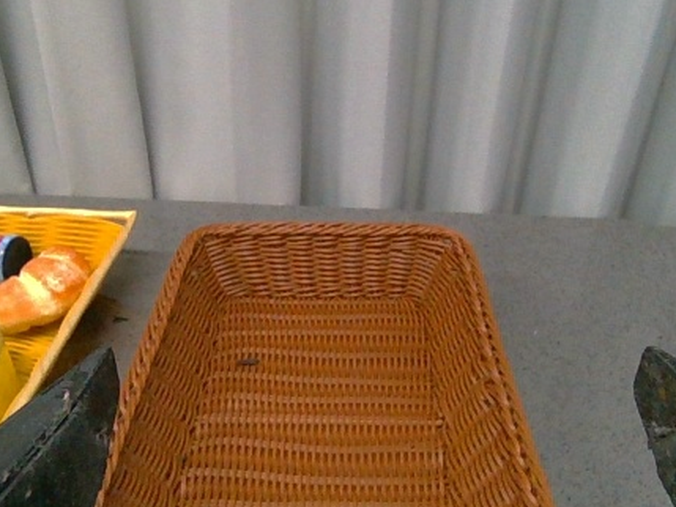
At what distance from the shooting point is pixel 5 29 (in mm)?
631

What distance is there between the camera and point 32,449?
2.90 inches

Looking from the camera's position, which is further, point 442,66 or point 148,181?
point 148,181

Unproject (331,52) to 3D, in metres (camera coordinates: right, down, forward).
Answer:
(-0.007, -0.212, 0.650)

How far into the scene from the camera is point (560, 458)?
43.5 centimetres

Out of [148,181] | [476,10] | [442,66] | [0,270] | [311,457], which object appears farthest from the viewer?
[148,181]

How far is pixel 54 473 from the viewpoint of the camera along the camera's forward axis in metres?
0.078

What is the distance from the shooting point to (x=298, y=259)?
549mm

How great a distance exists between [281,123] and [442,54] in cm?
18.8

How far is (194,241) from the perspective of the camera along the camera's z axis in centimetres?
52.7

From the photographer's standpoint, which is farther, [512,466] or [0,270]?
[0,270]

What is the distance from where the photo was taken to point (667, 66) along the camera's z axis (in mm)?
667

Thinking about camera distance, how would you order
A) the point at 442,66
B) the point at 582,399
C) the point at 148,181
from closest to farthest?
the point at 582,399 < the point at 442,66 < the point at 148,181

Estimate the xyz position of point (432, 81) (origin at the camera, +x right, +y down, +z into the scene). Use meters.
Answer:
(0.103, -0.190, 0.685)

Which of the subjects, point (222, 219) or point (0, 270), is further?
point (222, 219)

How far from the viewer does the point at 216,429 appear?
16.94 inches

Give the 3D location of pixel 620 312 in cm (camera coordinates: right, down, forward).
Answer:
(25.3, 5.3, 57.6)

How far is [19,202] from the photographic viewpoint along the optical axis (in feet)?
2.326

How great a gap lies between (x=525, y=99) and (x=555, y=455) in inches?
15.69

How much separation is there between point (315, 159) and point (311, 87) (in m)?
0.087

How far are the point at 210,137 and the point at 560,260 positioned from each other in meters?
0.393

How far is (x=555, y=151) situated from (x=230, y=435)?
490 mm

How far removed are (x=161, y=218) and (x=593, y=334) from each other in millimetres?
454
